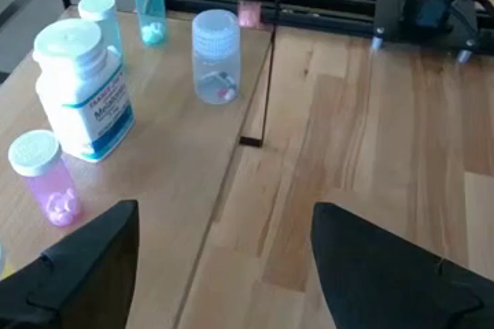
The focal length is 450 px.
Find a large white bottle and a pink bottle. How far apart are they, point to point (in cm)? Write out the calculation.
Large white bottle: pixel (78, 85), depth ≈ 25.1 cm
Pink bottle: pixel (33, 151), depth ≈ 22.6 cm
Difference across the image ≈ 4.1 cm
Depth difference = 25.1 - 22.6 = 2.5 cm
Total distance = √(difference across the image² + depth difference²) = √(4.1² + 2.5²) = 4.8 cm
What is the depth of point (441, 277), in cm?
6.8
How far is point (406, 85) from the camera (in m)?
0.531
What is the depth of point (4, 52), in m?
1.965
